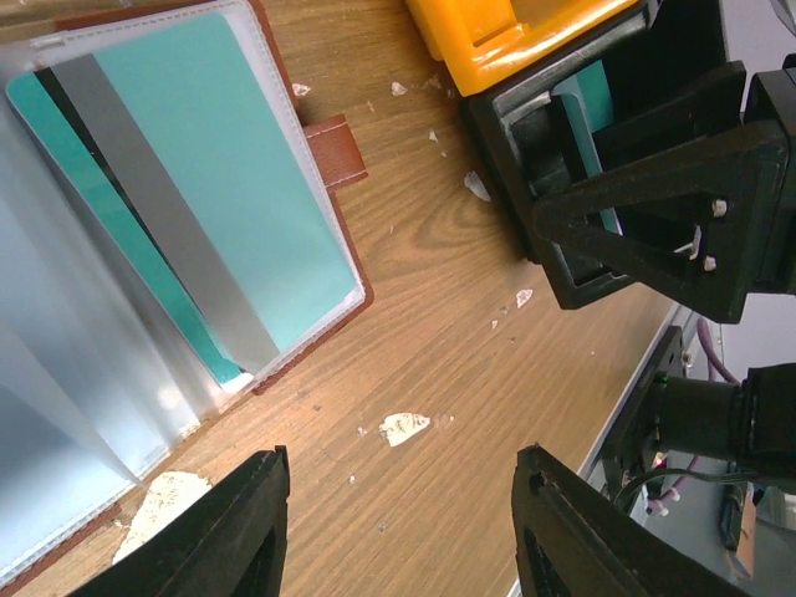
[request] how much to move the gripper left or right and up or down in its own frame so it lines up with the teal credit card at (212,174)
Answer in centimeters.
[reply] 4.8 cm left and 4.8 cm up.
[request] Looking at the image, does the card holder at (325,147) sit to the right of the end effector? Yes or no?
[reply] no
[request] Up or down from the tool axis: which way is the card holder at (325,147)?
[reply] Up.
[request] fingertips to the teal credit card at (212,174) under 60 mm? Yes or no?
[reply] no
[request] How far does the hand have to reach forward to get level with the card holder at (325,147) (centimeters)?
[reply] 8.6 cm forward.
